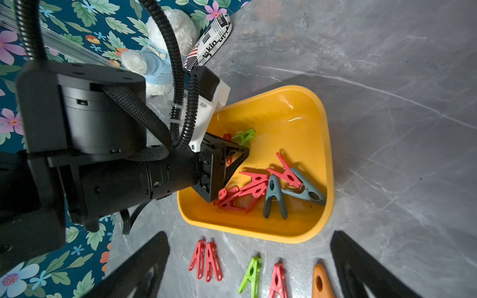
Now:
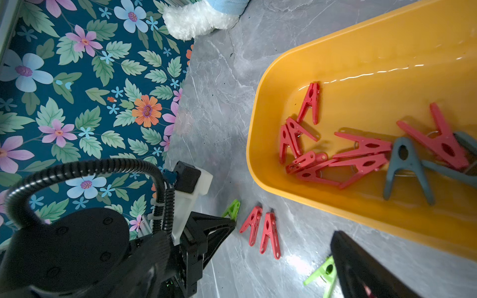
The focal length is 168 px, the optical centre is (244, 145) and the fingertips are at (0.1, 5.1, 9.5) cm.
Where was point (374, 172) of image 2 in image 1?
[262, 195]
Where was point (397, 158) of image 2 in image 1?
[269, 189]
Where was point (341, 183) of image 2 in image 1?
[246, 208]
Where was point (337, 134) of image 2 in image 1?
[240, 172]
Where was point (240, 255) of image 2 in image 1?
[192, 293]
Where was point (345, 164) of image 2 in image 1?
[247, 193]
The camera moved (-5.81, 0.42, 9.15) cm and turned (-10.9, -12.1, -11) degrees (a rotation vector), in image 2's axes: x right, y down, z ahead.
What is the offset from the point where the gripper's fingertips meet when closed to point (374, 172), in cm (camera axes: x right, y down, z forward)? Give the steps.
Match in image 1: (262, 195)
Lens distortion: small
Corrected for the turn = (262, 195) rotated by (10.9, 12.1, 11) degrees = (291, 169)
Shift in x = 291 - 374 = -83 px
Pixels from centre = 291 - 244 = 47 px
Depth = (focal length * move right - pixels from centre * move ahead) / shift = (168 * (-5.81) - 47 * 9.15) / (-83) = (-976.08 - 430.05) / (-83) = -1406.13 / (-83) = 16.9 cm
Right of the camera = (x - centre x) * depth / focal length = (374 - 244) * 16.9 / 168 = 13.1 cm
Down from the camera = (y - centre y) * depth / focal length = (172 - 145) * 16.9 / 168 = 2.7 cm
Offset = (right, down, depth) - fingertips = (13.1, 2.7, 16.9) - (0.1, 5.1, 9.5) = (13.0, -2.4, 7.4) cm
Between the fingers? no
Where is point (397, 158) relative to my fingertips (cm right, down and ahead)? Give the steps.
Match in image 1: (269, 189)
Lens distortion: small
Corrected for the turn = (269, 189) rotated by (10.9, 12.1, 11) degrees = (299, 165)
Shift in x = 299 - 397 = -98 px
Pixels from centre = 299 - 244 = 55 px
Depth = (focal length * move right - pixels from centre * move ahead) / shift = (168 * (-5.81) - 55 * 9.15) / (-98) = (-976.08 - 503.25) / (-98) = -1479.33 / (-98) = 15.1 cm
Right of the camera = (x - centre x) * depth / focal length = (397 - 244) * 15.1 / 168 = 13.8 cm
Down from the camera = (y - centre y) * depth / focal length = (158 - 145) * 15.1 / 168 = 1.2 cm
Offset = (right, down, depth) - fingertips = (13.8, 1.2, 15.1) - (0.1, 5.1, 9.5) = (13.7, -3.9, 5.6) cm
Between the fingers? no
